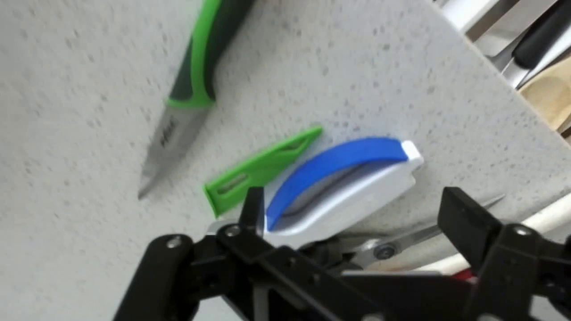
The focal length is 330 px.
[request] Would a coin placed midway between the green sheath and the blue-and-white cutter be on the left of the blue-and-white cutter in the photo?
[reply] yes
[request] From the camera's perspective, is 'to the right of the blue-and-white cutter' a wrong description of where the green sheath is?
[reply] yes
